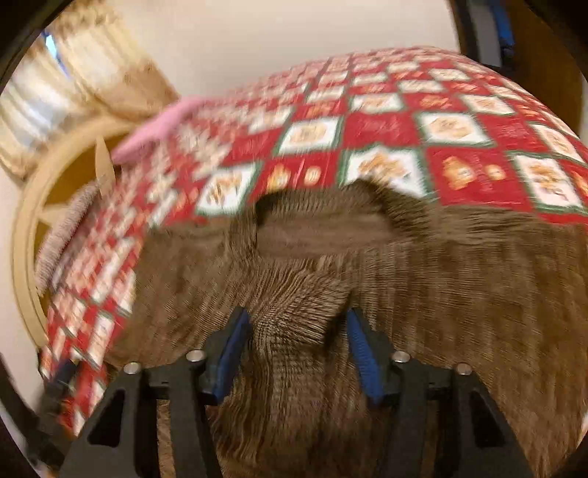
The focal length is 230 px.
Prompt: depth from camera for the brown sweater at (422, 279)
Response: 113 mm, roughly.

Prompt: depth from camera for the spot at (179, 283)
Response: 188 mm, roughly.

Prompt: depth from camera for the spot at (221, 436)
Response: 99 mm, roughly.

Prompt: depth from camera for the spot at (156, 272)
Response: 208 mm, roughly.

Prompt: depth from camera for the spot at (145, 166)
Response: 677 mm, roughly.

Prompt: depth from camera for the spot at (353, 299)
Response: 126 mm, roughly.

